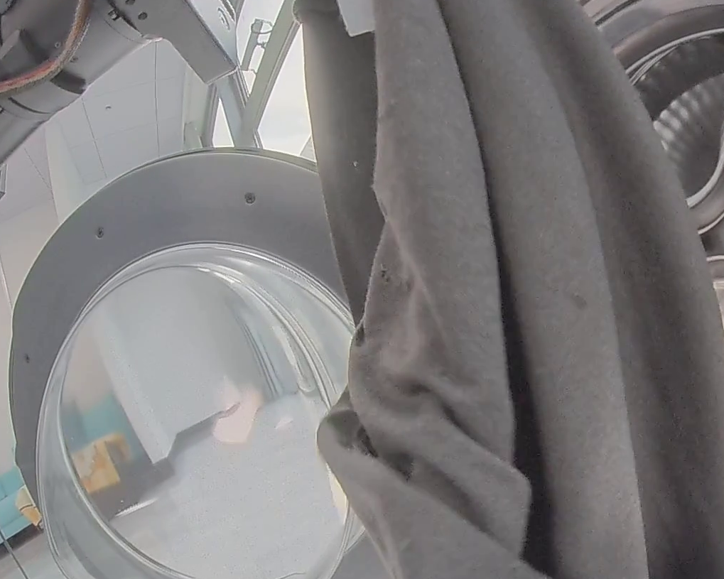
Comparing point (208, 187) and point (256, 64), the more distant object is point (256, 64).
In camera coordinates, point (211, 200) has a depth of 29.1 cm.
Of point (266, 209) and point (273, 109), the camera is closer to point (266, 209).
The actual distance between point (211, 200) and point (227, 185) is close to 1.7 cm.
